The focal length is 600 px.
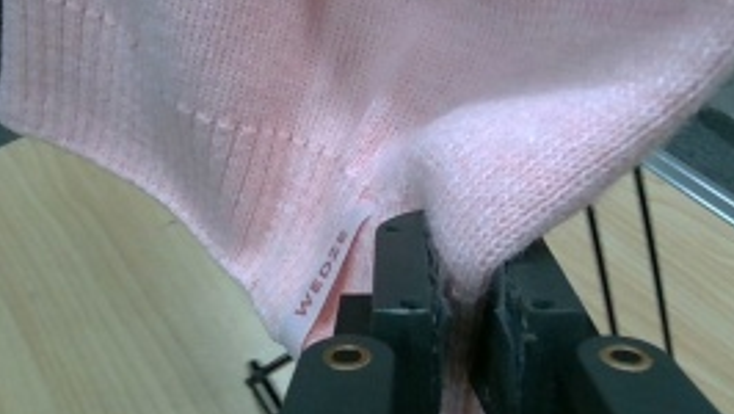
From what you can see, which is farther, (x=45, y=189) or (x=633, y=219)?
(x=45, y=189)

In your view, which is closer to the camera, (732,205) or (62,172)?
(62,172)

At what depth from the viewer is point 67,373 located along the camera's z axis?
14.57 inches

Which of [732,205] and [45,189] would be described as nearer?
[45,189]

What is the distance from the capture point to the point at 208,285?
403 mm

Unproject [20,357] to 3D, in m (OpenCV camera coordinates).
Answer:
(-0.215, 0.094, 0.380)

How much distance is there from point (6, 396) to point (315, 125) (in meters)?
0.335

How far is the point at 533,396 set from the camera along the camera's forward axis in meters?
0.070

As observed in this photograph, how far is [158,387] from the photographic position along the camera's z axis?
35.9 cm

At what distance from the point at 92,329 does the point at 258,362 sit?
4.48 inches

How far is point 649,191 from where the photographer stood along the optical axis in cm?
42.3

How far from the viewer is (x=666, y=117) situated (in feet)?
0.239

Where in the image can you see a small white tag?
(318, 271)

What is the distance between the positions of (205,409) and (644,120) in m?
0.328

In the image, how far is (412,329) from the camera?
7.3cm

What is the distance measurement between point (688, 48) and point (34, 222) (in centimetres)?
47.6

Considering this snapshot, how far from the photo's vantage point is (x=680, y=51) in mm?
72

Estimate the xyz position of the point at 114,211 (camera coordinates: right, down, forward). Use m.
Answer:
(-0.186, 0.003, 0.453)
